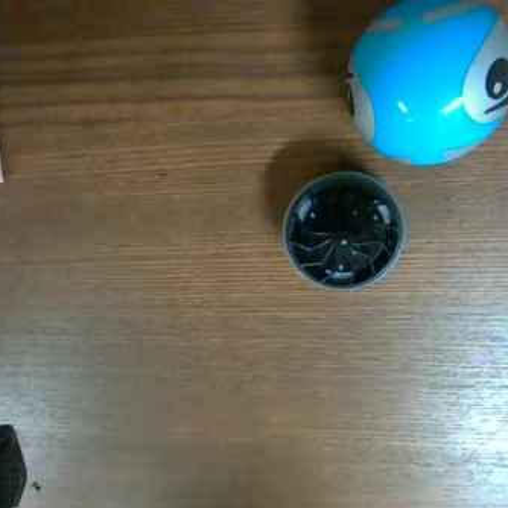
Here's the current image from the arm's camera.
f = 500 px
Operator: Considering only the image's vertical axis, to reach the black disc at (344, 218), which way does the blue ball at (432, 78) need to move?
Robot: Down
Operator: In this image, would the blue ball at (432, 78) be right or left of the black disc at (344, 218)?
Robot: Right
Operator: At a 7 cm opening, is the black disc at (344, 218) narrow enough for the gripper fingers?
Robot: Yes
